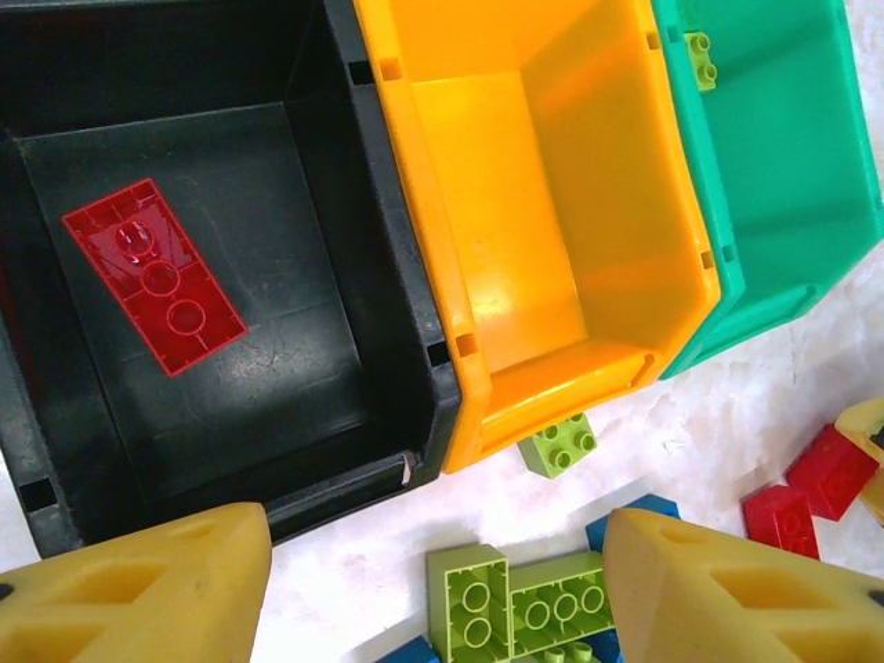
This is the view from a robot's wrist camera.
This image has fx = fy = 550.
<question>Which horizontal and vertical shift centers the end effector on the green bin located at <788, 180>? I need it in cm.</question>
<answer>Right by 18.9 cm, then up by 2.0 cm.</answer>
<question>Moving forward 9 cm along where it's aimed, does the hand stay short of the red brick located at <155, 276>?</question>
<answer>Yes.</answer>
<question>does the gripper need to shift left to line up with the black bin located at <373, 207></question>
<answer>Yes.</answer>
<question>what in-plane offset gets the end effector aligned with the orange bin located at <497, 207> in the wrist cam view
I need it in cm.</question>
<answer>Right by 3.0 cm, then up by 1.1 cm.</answer>
<question>How far left or right should I steer the arm to line up with the red brick located at <155, 276>? I need it in cm.</question>
<answer>Left by 9.9 cm.</answer>
<question>What distance along the pointing axis separates the jaws from the green bin located at <788, 180>? I need it in cm.</question>
<answer>23.0 cm.</answer>
<question>Moving forward 34 cm along where it's aimed, does the hand stay short of the orange bin located at <497, 207>?</question>
<answer>No.</answer>
<question>How far ahead, along the approach direction, is the black bin located at <373, 207> from the gripper fingers? I need it in cm.</question>
<answer>10.2 cm.</answer>
